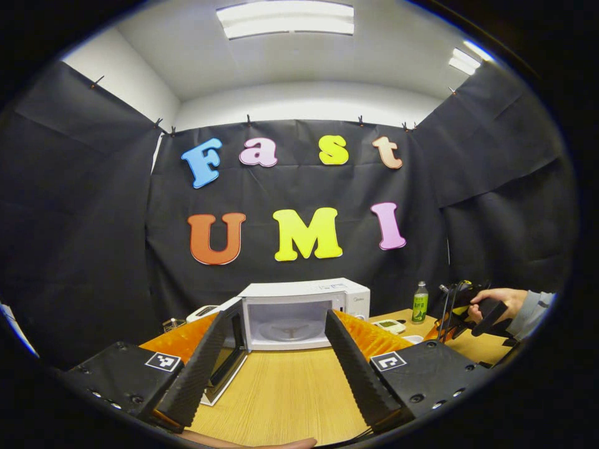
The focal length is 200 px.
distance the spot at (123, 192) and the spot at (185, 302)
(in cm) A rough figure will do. 72cm.
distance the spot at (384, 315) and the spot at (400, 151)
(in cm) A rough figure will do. 110cm.
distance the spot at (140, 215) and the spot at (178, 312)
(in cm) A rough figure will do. 61cm.
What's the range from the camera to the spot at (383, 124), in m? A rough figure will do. 1.24m.
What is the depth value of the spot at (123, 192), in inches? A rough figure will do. 27in.
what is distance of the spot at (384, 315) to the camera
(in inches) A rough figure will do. 31in.
